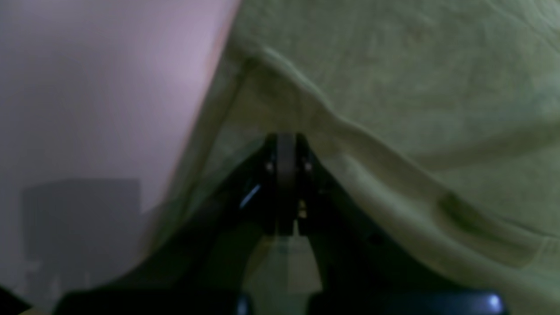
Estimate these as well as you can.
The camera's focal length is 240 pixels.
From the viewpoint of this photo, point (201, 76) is 11.6 cm away.
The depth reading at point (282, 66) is 12.4 cm.
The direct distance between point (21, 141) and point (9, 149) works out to 0.6 cm.
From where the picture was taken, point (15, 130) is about 10.7 cm away.
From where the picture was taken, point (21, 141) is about 10.7 cm away.
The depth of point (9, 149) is 10.6 cm.
